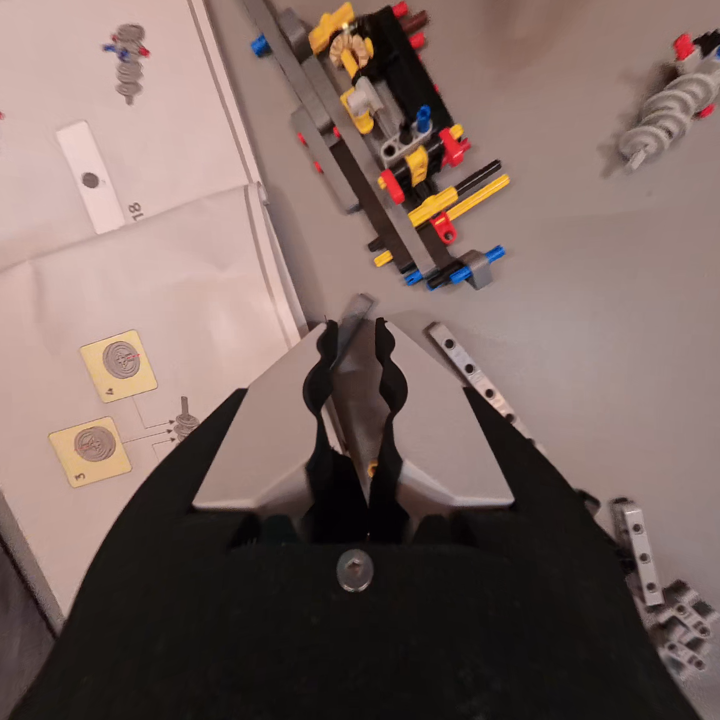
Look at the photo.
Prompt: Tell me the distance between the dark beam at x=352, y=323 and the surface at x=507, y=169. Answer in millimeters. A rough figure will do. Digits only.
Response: 108

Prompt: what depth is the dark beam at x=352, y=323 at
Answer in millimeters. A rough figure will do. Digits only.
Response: 156

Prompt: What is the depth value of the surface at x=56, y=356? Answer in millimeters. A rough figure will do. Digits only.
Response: 162

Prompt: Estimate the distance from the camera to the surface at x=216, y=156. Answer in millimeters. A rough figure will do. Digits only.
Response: 153

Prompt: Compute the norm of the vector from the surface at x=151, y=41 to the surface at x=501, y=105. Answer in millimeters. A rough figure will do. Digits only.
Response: 177

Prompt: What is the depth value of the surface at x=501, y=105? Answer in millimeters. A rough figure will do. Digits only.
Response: 147

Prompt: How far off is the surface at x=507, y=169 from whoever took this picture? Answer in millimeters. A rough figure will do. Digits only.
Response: 149

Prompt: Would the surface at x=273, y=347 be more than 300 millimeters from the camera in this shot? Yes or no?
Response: No

